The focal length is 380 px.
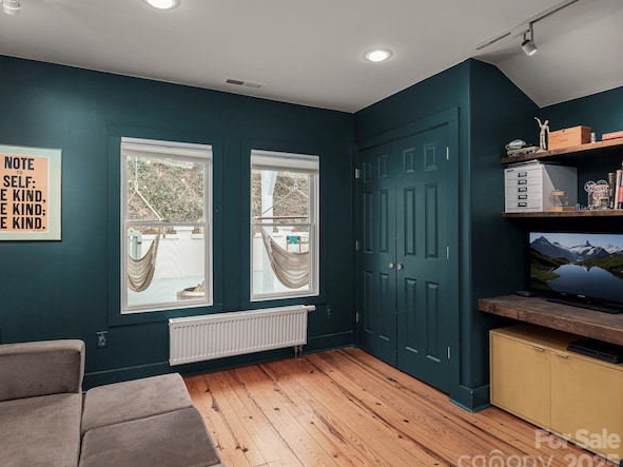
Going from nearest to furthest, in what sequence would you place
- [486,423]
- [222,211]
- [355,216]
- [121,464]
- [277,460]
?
1. [121,464]
2. [277,460]
3. [486,423]
4. [222,211]
5. [355,216]

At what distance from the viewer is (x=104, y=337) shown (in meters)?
3.14

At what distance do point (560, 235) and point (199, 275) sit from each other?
2968 mm

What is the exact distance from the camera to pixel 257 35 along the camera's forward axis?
254 centimetres

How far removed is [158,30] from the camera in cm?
245

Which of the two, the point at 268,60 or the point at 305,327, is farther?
the point at 305,327

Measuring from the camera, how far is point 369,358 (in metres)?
3.90

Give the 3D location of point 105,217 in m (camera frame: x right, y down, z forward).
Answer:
(-1.70, -0.13, 3.14)

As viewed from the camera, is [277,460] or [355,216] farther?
[355,216]

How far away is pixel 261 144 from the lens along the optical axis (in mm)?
3779

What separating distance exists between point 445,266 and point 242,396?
6.34ft

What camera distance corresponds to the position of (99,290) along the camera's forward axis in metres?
3.13

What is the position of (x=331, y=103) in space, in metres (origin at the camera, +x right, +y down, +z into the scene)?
(0.21, -1.34, 3.97)

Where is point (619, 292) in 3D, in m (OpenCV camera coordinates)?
(1.94, 0.37, 2.43)

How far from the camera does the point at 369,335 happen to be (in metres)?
4.02

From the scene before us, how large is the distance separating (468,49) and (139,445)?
10.1 feet

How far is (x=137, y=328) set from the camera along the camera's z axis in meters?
3.27

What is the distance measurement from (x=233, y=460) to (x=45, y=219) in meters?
2.26

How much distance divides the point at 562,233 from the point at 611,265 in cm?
37

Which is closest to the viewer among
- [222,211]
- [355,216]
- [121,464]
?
[121,464]

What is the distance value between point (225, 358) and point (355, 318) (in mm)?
1485

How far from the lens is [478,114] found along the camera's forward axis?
290cm
